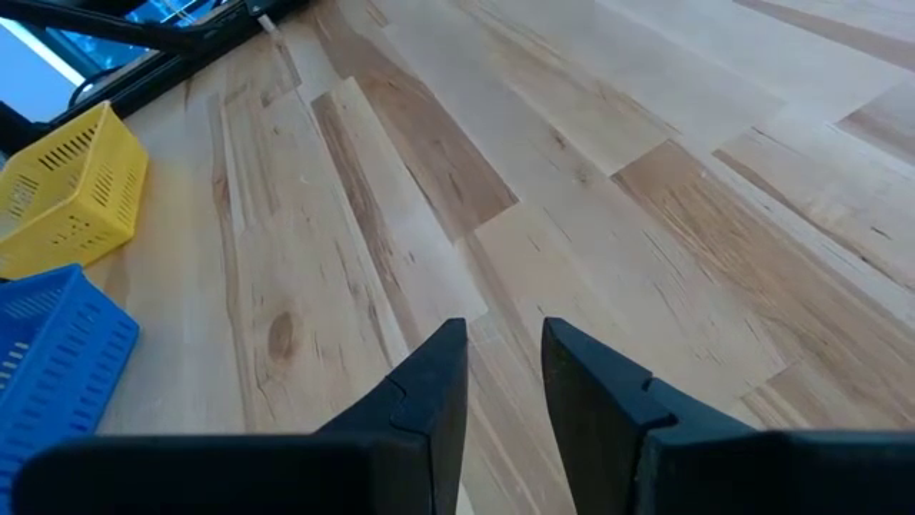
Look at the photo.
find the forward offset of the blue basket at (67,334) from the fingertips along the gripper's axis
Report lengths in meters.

Approx. 0.134 m.

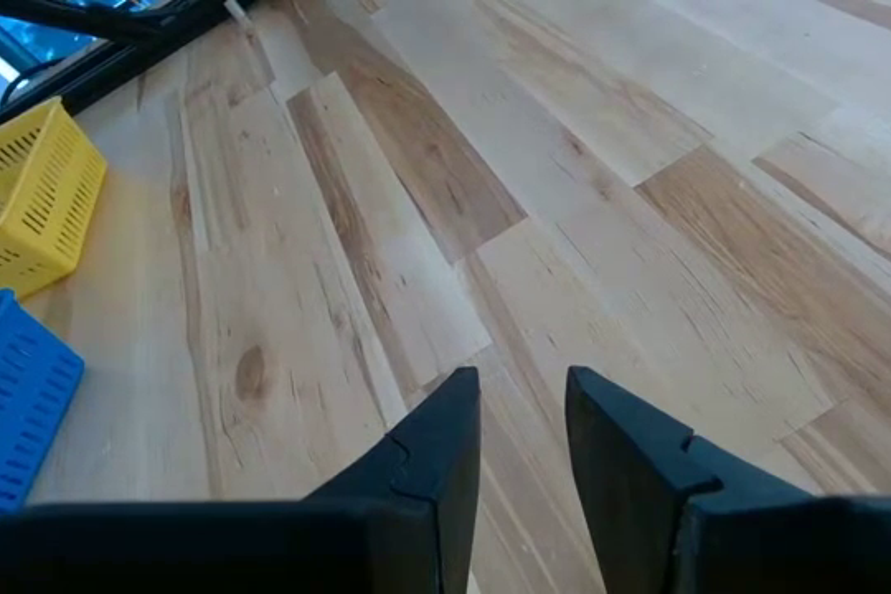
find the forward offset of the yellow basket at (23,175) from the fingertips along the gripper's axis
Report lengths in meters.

Approx. 0.260 m.

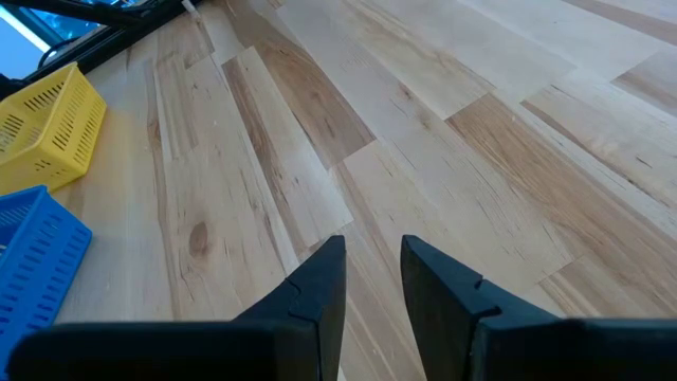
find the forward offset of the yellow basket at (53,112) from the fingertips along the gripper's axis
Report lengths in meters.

Approx. 0.261 m.

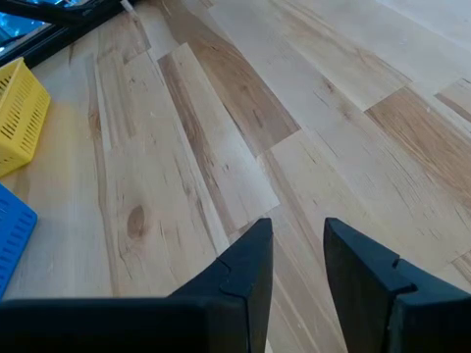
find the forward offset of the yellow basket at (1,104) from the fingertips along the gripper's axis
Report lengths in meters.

Approx. 0.261 m.

